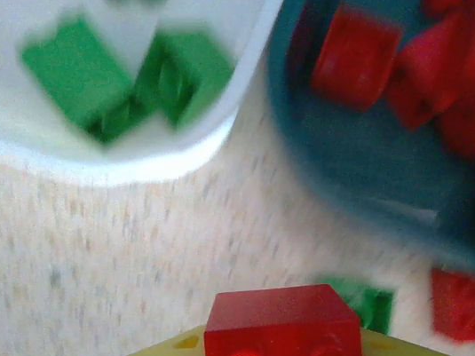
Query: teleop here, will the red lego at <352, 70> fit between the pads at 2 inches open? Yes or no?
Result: yes
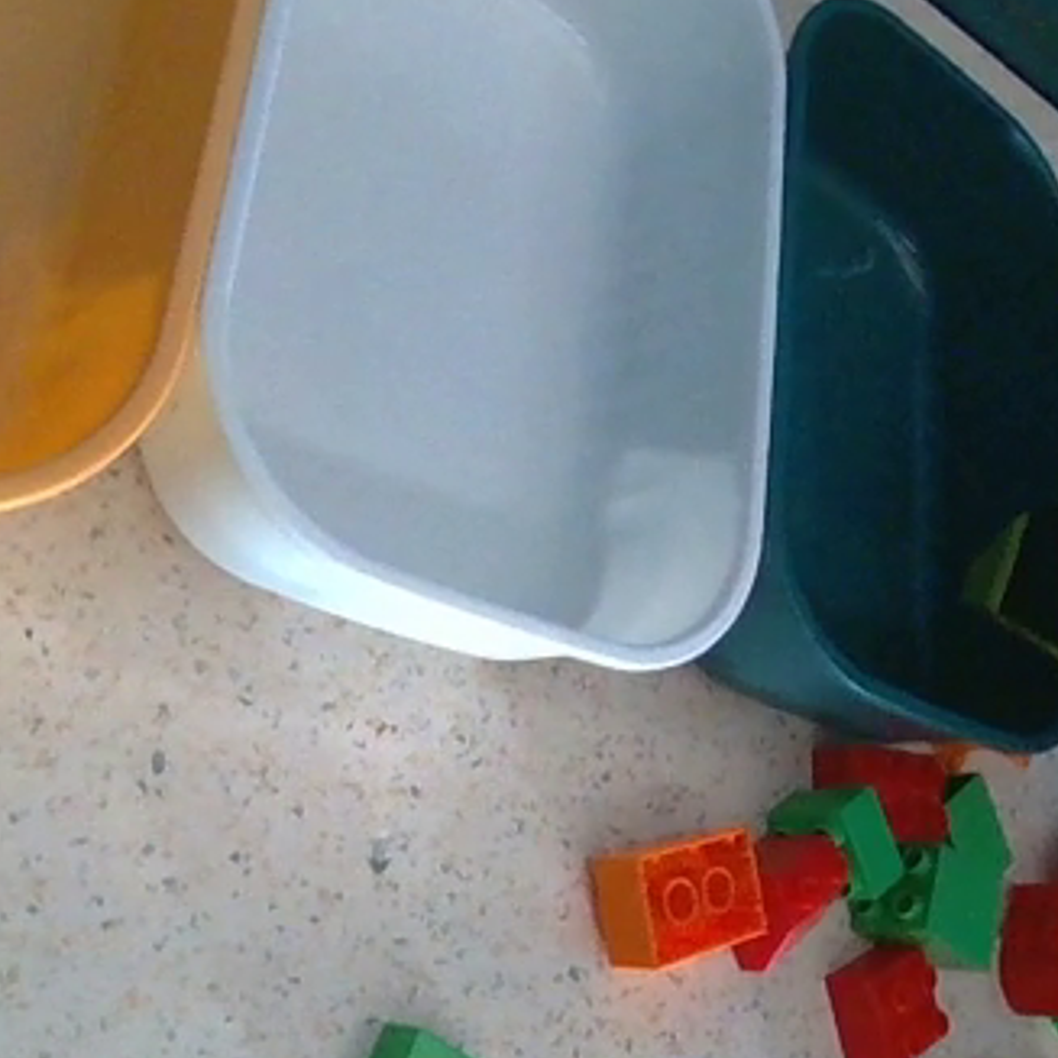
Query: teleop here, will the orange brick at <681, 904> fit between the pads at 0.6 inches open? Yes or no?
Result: no
